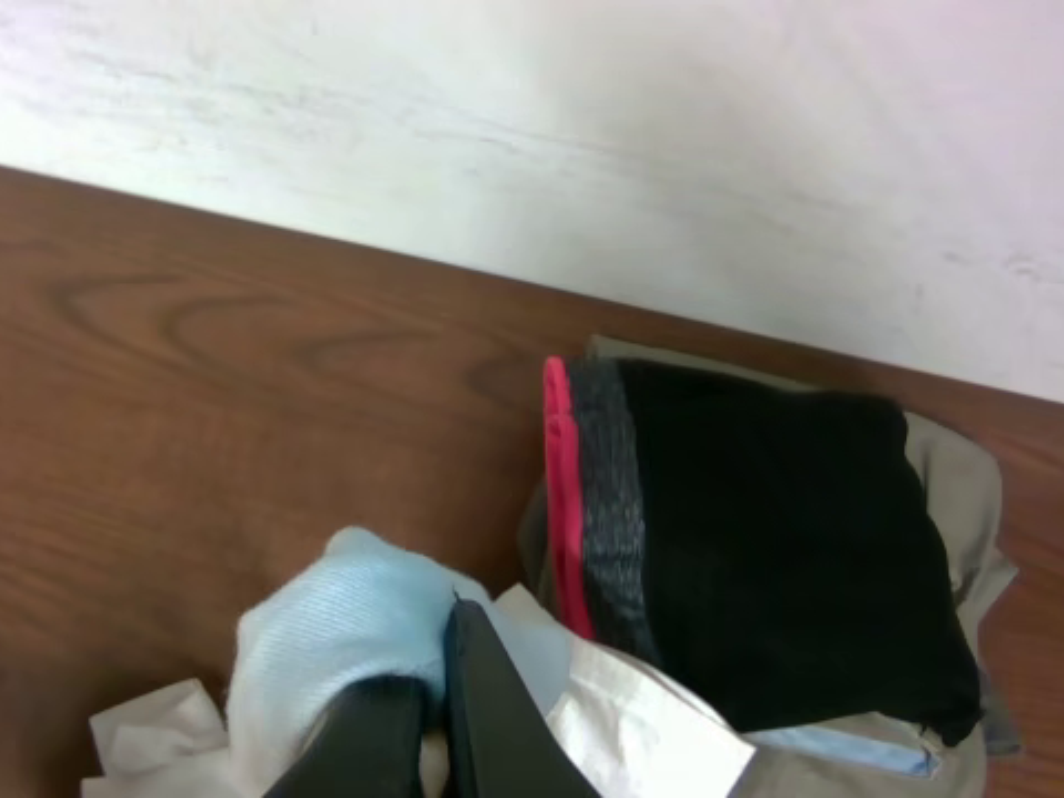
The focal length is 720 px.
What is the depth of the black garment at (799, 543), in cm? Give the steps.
Physical span: about 19.6 cm
Opposite edges: (785, 393), (817, 721)
Apparent span = sqrt((817 - 785)^2 + (721 - 393)^2) = 330 px
Depth = focal length * physical span / apparent span = 720 * 19.6 / 330 = 42.8 cm
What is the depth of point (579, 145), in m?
0.443
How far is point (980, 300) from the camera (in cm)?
48.0
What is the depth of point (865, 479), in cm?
45.2
